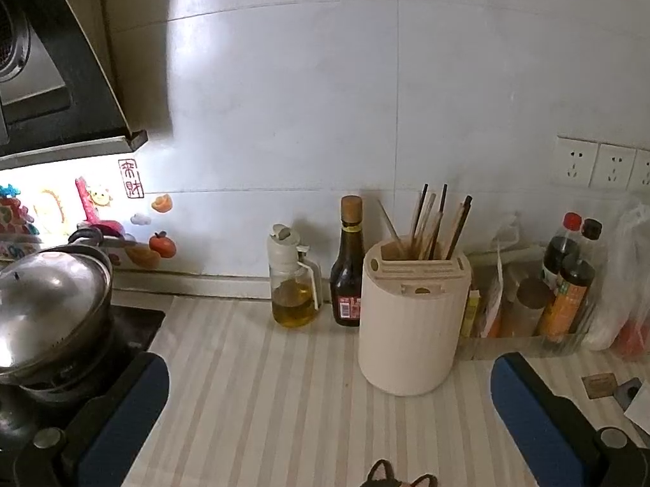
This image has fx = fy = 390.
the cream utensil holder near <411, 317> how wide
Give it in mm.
142 mm
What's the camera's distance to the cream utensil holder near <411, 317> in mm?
484 mm
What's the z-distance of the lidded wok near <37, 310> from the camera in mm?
507 mm
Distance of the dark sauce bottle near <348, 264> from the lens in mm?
647 mm
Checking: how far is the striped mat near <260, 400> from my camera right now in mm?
578 mm
